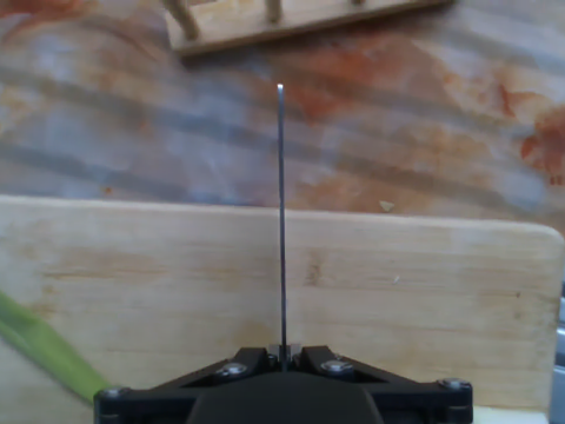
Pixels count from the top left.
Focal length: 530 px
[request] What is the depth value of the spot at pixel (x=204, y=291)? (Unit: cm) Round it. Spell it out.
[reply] twenty-eight centimetres
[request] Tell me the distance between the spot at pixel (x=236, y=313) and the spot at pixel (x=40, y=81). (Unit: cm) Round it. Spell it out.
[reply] sixteen centimetres
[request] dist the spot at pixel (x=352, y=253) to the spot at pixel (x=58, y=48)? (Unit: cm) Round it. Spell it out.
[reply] nineteen centimetres
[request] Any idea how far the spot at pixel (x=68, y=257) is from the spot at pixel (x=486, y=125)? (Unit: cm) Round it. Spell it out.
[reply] twenty-three centimetres
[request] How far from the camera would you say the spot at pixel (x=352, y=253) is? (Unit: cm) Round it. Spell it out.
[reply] twenty-eight centimetres
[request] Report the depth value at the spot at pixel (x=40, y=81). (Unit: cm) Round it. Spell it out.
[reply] twenty-nine centimetres
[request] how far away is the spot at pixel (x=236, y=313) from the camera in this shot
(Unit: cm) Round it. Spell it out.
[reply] twenty-eight centimetres
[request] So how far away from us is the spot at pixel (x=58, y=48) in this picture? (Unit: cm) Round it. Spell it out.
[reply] twenty-nine centimetres
